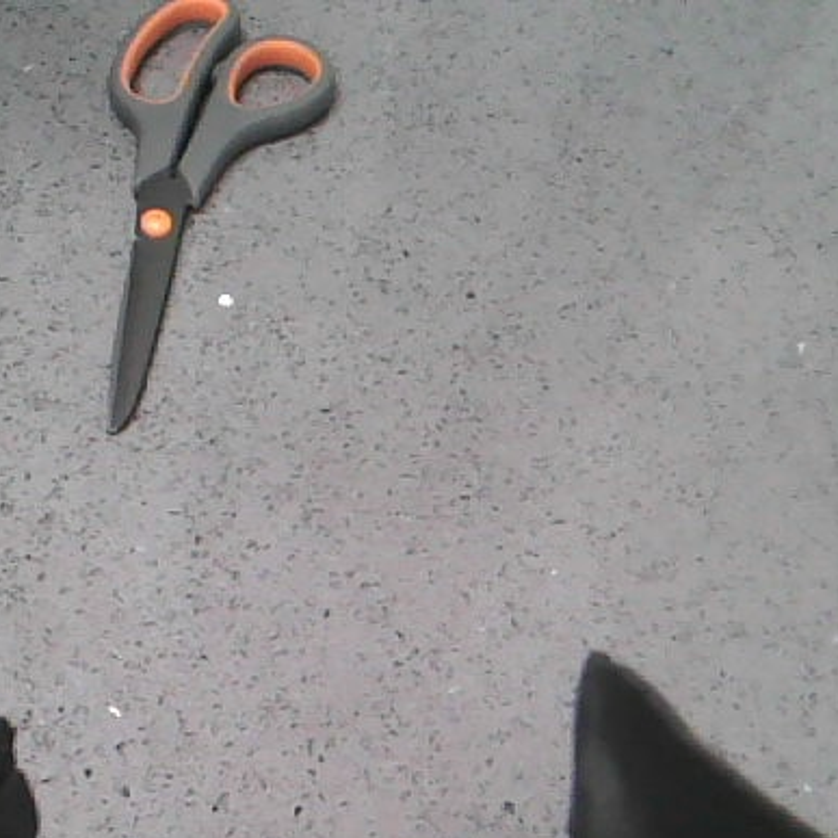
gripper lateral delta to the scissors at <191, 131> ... 3.9 cm left
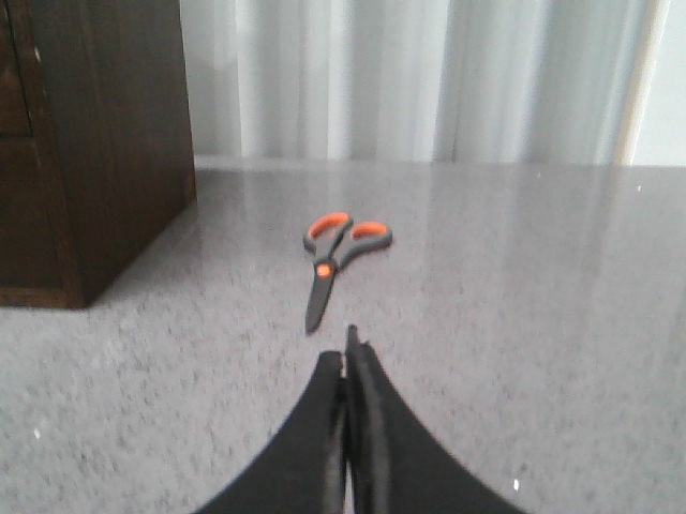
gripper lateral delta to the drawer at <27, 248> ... 20.3 cm left
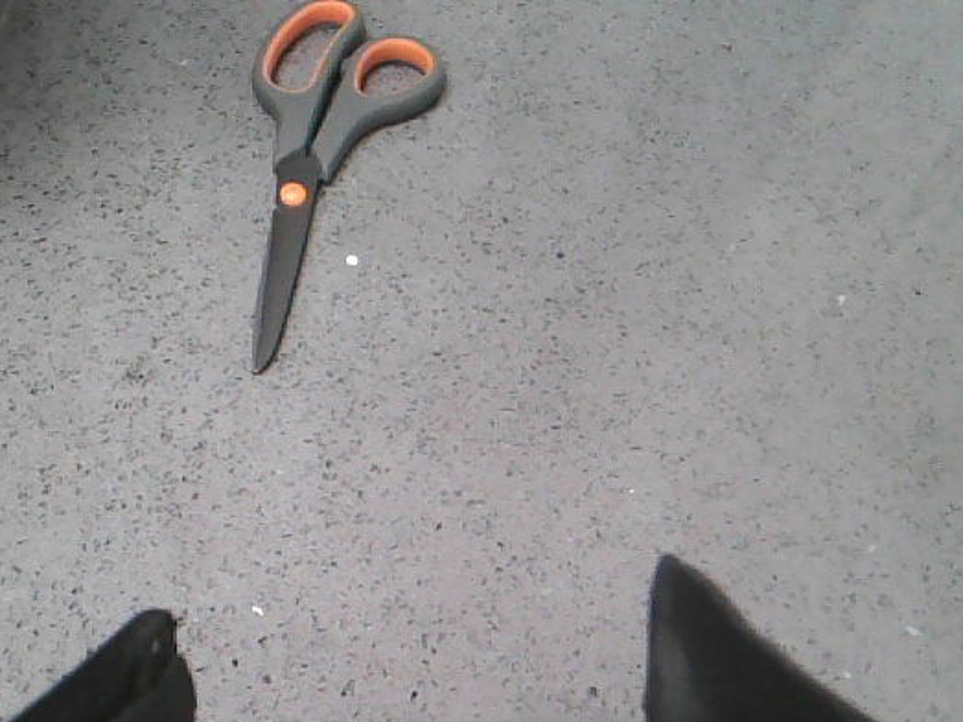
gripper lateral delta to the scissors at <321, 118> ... 4.0 cm left
